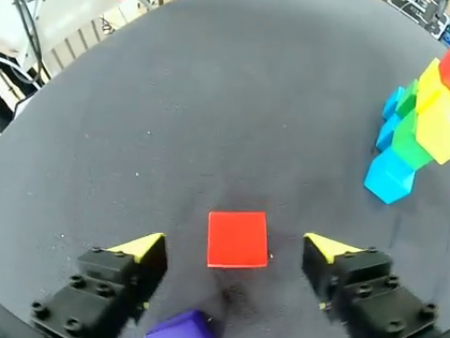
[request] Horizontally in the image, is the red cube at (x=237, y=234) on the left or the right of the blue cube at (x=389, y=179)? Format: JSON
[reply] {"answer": "left"}
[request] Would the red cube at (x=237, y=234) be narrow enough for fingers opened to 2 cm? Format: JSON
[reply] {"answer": false}
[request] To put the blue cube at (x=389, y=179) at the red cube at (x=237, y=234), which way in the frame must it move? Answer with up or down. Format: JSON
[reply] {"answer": "down"}
